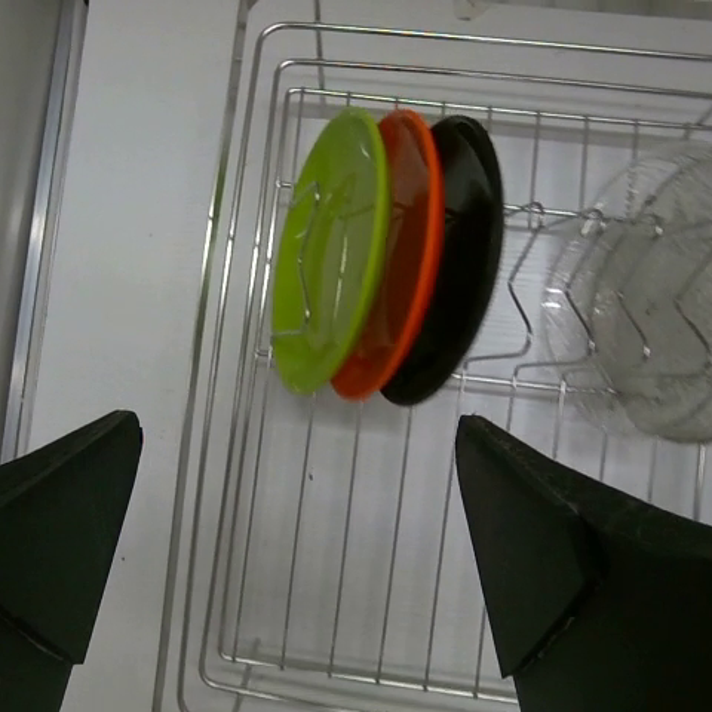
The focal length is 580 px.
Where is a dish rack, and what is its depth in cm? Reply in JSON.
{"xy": [324, 592], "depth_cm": 38.0}
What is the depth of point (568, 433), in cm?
37.4
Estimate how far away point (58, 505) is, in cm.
10.4
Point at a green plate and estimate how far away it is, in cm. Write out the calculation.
Position in the image: (331, 258)
Opposite edges: (306, 392), (358, 110)
Size in the image = √((358 - 306)² + (392 - 110)²) = 287 px
True size ≈ 14.1 cm
Depth = focal length · true size / size in the image = 580 · 14.1 / 287 = 28.5 cm
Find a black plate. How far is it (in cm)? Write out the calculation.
Position in the image: (466, 152)
Opposite edges: (426, 397), (480, 123)
Size in the image = √((480 - 426)² + (397 - 123)²) = 279 px
True size ≈ 12.8 cm
Depth = focal length · true size / size in the image = 580 · 12.8 / 279 = 26.6 cm
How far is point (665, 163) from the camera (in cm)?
33.0
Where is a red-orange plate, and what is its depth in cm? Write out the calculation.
Position in the image: (417, 226)
Opposite edges: (373, 391), (422, 120)
Size in the image = √((422 - 373)² + (391 - 120)²) = 275 px
True size ≈ 12.5 cm
Depth = focal length · true size / size in the image = 580 · 12.5 / 275 = 26.4 cm
